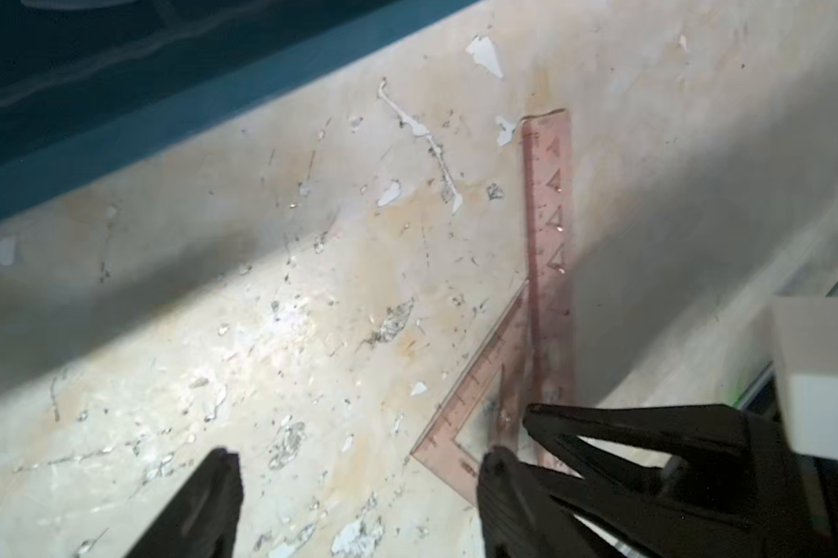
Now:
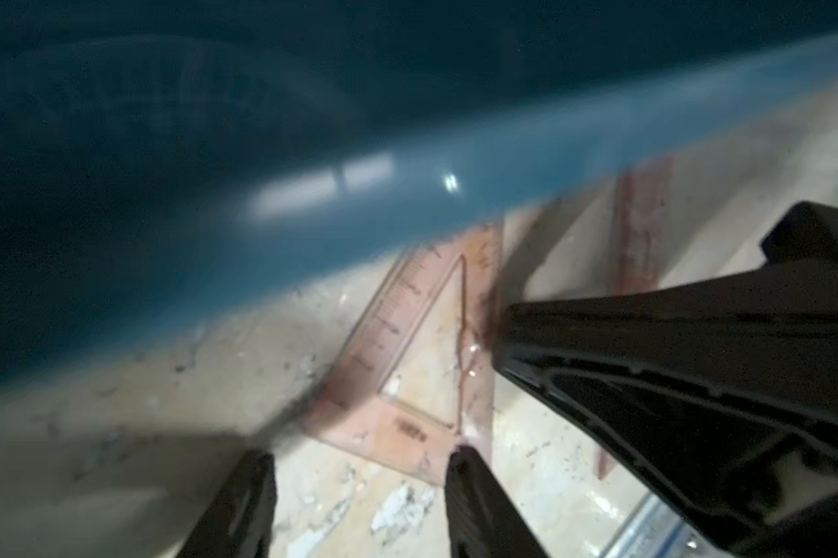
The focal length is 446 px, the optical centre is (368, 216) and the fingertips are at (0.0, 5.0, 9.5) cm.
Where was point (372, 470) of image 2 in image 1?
[332, 503]
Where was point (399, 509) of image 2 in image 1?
[354, 539]
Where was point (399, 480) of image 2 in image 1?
[354, 515]
